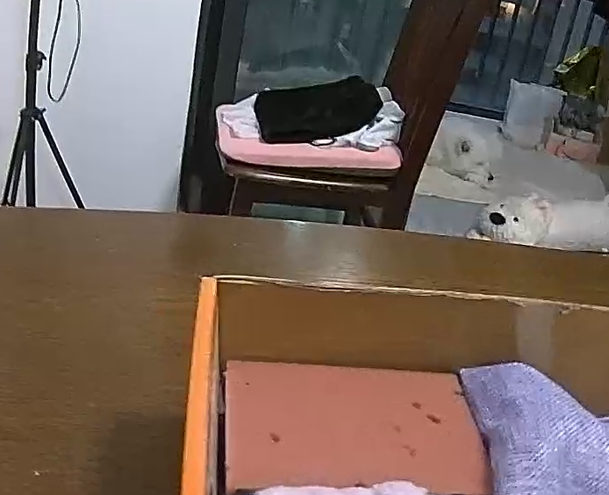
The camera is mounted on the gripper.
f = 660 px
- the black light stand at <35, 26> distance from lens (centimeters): 133.2
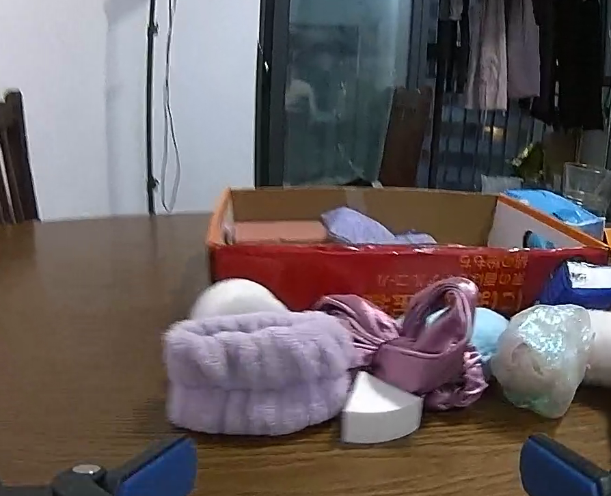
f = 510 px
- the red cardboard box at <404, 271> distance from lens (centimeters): 34.9
